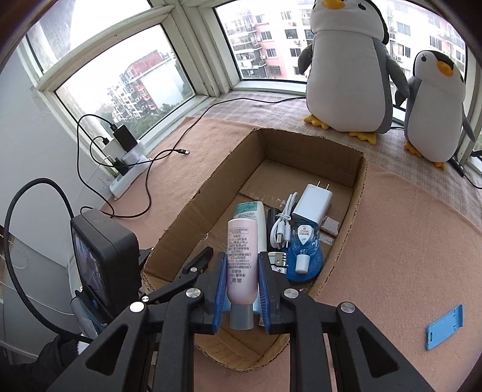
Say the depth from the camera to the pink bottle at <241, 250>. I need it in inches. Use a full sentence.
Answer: Seen from the camera, the pink bottle at <241, 250> lies at a depth of 4 in.
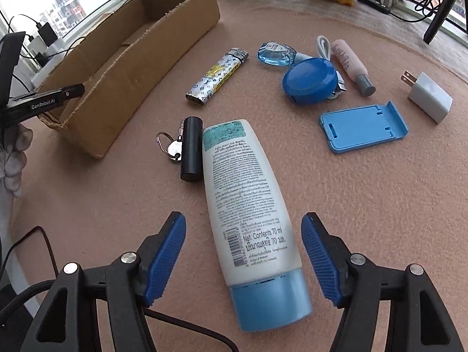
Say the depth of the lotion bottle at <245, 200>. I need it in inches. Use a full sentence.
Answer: Seen from the camera, the lotion bottle at <245, 200> lies at a depth of 5 in.
